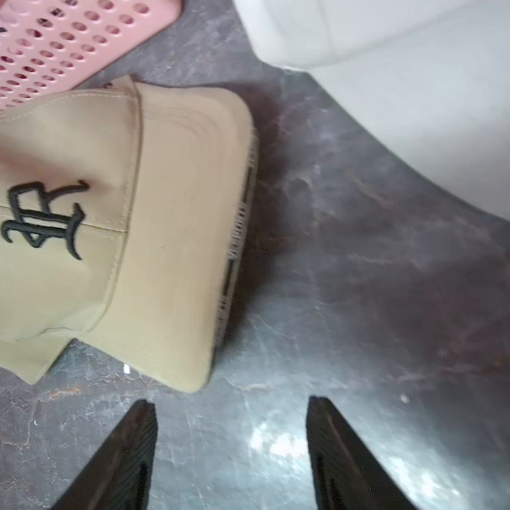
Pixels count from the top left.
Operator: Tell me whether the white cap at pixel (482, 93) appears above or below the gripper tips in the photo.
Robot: above
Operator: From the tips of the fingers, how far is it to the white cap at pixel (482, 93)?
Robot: 128mm
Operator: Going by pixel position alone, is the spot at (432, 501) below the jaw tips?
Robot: yes
